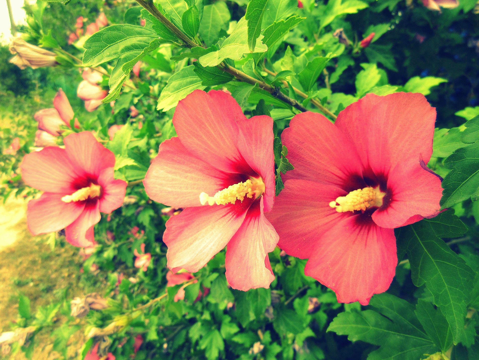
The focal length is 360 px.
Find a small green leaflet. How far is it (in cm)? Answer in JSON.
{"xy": [439, 266], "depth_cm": 16.2}
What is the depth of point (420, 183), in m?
0.146
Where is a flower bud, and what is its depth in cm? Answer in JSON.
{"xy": [30, 55], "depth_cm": 30.7}
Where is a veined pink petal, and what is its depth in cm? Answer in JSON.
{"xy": [390, 130], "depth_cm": 15.4}
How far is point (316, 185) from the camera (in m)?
0.171
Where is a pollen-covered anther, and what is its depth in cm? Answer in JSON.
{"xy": [235, 192], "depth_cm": 18.1}
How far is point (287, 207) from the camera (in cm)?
16.8
